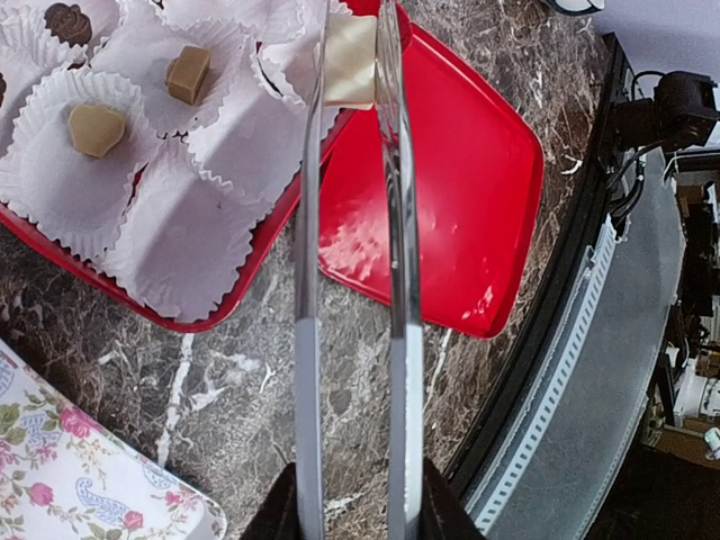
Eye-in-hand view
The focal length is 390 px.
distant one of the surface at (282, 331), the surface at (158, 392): The surface at (282, 331)
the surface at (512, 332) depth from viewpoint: 30.9 cm
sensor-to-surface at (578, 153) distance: 36.3 cm
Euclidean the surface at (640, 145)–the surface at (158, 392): 55.2 cm
